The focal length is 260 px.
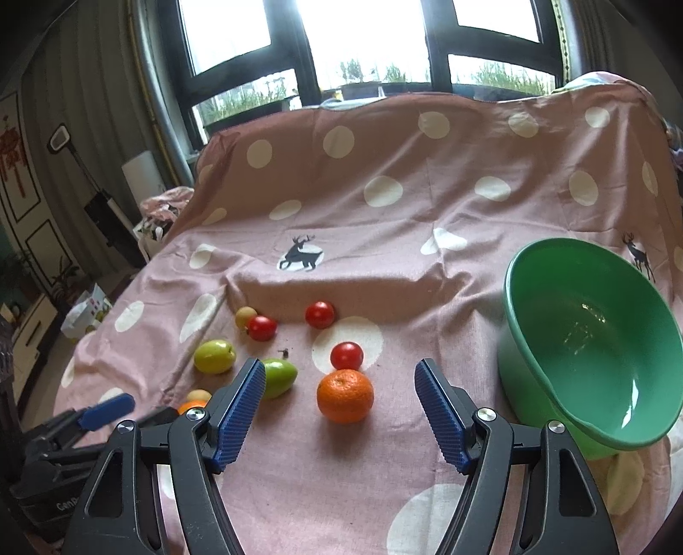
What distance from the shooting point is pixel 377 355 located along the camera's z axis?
0.769 ft

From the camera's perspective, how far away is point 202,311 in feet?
0.943

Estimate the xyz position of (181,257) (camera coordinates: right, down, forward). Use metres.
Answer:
(-0.314, -0.070, 0.447)

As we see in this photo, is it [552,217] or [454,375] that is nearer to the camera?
[454,375]

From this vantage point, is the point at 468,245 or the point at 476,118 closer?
the point at 468,245

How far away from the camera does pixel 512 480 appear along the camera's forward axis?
0.117 metres

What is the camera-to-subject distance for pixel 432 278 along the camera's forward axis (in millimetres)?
247

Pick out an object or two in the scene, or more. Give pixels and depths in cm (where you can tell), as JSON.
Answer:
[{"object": "empty green bowl", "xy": [597, 342]}, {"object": "cloth", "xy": [383, 204], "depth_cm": 41.5}, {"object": "small orange", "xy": [345, 395], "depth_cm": 17.3}]

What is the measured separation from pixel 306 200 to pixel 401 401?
0.429 m

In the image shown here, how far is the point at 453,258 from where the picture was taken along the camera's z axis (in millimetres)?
268

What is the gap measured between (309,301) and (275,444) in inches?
5.98

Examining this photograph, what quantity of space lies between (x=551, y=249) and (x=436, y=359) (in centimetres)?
15.2

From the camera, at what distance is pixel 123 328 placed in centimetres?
32.1

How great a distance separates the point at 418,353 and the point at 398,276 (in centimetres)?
8.0

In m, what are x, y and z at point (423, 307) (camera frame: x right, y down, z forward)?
(0.081, 0.014, 0.249)

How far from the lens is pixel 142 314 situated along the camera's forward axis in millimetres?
340

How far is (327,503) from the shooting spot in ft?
0.461

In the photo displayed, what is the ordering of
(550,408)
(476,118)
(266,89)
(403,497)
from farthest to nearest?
(266,89) > (476,118) > (403,497) > (550,408)
